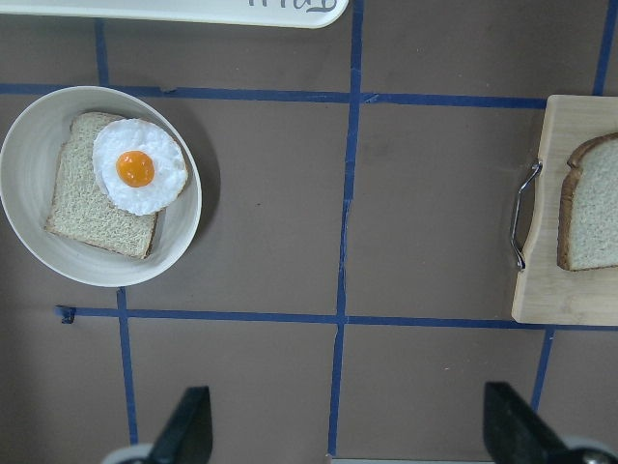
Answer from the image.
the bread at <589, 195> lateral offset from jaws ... right 257 millimeters
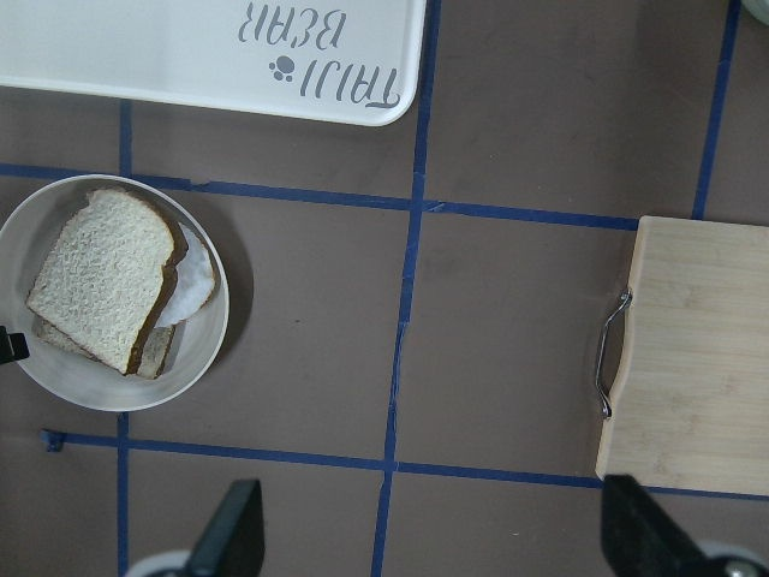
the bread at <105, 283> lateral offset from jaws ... left 234 millimeters
